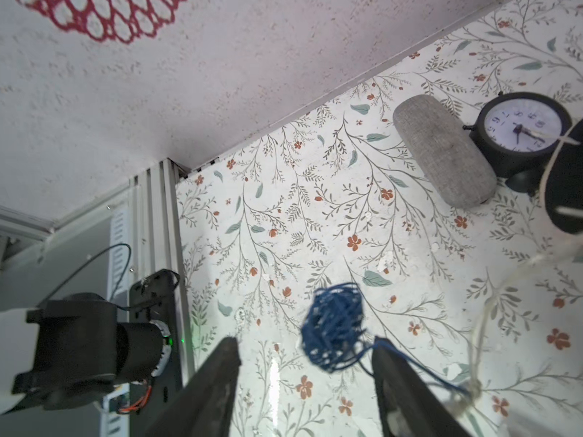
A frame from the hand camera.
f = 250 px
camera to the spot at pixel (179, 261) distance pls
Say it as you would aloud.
Sixteen inches
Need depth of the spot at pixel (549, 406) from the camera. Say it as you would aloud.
Eight inches
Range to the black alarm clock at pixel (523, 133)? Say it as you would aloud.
Ten inches
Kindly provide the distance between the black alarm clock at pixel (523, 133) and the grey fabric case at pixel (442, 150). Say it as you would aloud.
Three inches
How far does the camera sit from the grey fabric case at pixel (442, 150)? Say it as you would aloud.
Eleven inches
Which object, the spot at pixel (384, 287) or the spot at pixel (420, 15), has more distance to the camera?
The spot at pixel (420, 15)
